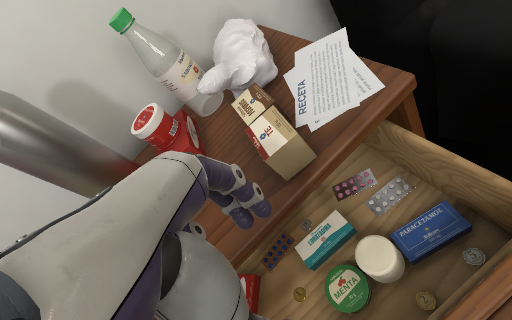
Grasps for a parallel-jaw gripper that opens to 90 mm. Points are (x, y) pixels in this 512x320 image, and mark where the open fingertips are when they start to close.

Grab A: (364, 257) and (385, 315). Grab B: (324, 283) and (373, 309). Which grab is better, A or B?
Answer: B

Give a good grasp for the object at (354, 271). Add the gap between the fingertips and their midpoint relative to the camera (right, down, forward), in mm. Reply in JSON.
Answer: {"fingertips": [[323, 279], [377, 307]], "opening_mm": 85, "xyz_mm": [138, 198, 421]}

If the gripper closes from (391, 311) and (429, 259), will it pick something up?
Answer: No

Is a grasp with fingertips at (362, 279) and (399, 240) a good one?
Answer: Yes

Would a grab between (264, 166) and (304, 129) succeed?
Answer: Yes

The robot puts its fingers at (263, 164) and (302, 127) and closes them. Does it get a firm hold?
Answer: Yes

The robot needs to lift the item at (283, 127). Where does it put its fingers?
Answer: [[260, 161], [302, 125]]

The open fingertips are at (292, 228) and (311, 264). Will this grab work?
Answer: No

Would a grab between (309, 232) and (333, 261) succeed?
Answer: Yes

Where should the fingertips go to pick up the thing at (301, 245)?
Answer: [[315, 223], [341, 259]]

